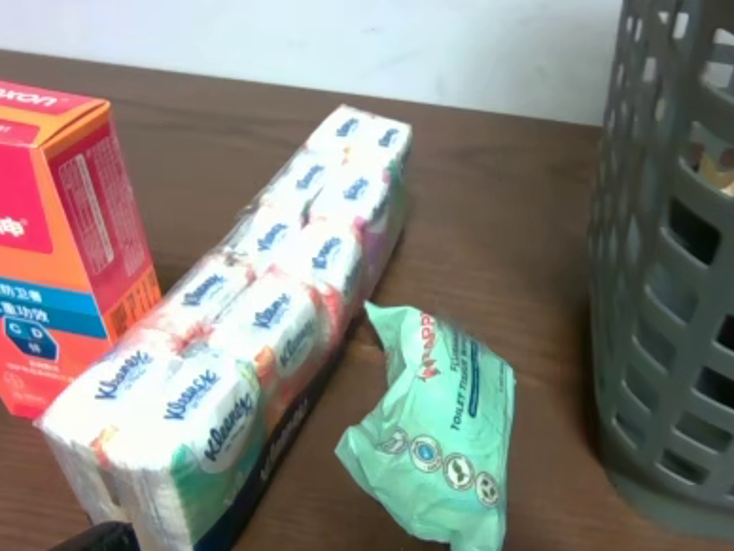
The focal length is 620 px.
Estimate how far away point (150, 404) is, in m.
0.204
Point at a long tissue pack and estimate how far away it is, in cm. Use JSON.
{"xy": [167, 426], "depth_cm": 19.9}
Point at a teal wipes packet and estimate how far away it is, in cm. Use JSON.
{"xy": [420, 453], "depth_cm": 22.8}
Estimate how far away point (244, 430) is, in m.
0.224
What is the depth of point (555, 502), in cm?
27.4
